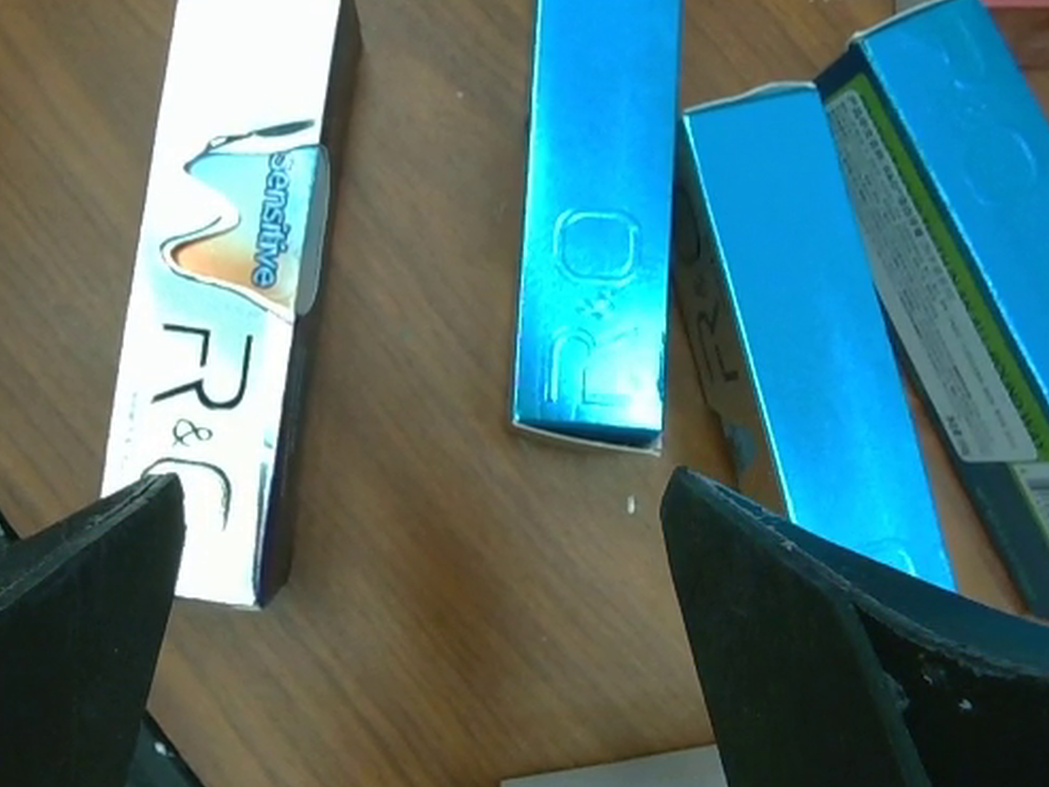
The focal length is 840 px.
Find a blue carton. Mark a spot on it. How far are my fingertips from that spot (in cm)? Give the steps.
Where the fingertips would meet: pixel (421, 490), depth ≈ 14.9 cm
Blue carton: pixel (803, 386), depth ≈ 22.5 cm
Ahead = object depth − fingertip depth = 22.5 − 14.9 = 7.6 cm
Right of the fingertips ≈ 10.2 cm
Down from the fingertips ≈ -1.9 cm
Distance = √(ahead² + right² + down²) = √(7.6² + 10.2² + (-1.9)²) = 12.9 cm
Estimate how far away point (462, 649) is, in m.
0.265
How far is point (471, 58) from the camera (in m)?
0.279
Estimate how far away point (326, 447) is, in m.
0.269
